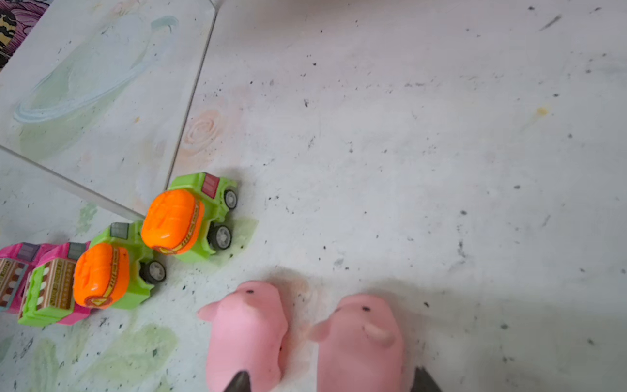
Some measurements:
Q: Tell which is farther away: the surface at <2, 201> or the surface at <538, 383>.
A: surface at <2, 201>
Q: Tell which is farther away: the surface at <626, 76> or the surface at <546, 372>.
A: surface at <626, 76>
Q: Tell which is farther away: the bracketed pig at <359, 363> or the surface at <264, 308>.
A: surface at <264, 308>
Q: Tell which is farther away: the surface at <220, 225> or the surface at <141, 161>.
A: surface at <141, 161>
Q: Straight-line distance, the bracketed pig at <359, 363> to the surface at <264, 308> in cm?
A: 5
